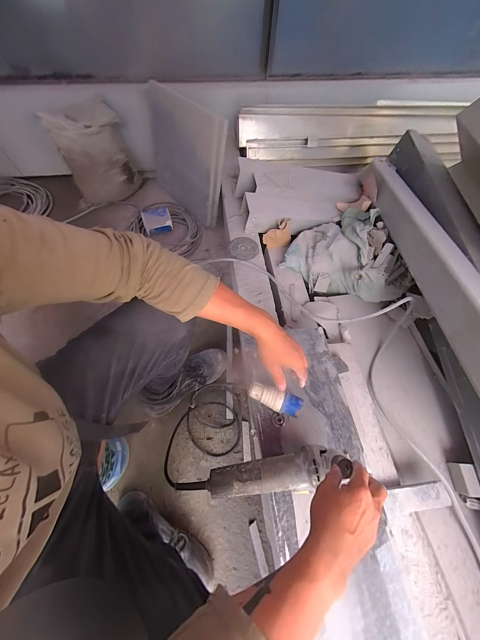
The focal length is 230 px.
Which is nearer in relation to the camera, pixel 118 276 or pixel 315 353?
pixel 118 276

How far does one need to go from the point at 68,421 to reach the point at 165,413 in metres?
0.45

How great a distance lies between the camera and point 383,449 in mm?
530

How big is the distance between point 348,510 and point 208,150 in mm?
1166

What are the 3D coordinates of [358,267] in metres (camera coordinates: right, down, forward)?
(0.369, -0.164, 0.707)

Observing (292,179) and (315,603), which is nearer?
(315,603)

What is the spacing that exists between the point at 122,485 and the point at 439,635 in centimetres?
72.9

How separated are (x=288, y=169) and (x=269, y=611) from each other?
1151mm

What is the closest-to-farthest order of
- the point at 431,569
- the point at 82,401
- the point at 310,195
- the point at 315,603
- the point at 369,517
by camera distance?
1. the point at 315,603
2. the point at 369,517
3. the point at 82,401
4. the point at 431,569
5. the point at 310,195

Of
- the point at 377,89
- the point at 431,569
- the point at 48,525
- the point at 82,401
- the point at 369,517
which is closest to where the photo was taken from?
the point at 48,525

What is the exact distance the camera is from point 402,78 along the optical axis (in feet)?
3.23

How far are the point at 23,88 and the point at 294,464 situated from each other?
1.56 m

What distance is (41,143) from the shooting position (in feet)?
3.40

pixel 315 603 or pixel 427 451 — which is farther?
pixel 427 451

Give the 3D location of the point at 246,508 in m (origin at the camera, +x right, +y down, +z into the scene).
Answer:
(0.019, 0.530, 0.641)

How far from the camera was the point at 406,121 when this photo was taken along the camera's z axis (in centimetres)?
95.7

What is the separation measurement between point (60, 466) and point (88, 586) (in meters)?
0.17

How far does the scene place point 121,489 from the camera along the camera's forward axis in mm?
643

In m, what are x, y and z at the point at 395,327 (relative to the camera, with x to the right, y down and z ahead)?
(0.481, 0.023, 0.702)

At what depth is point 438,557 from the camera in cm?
48.0

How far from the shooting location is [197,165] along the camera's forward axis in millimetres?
977

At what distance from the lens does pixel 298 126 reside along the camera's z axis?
99.7 cm

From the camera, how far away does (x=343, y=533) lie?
0.896 ft
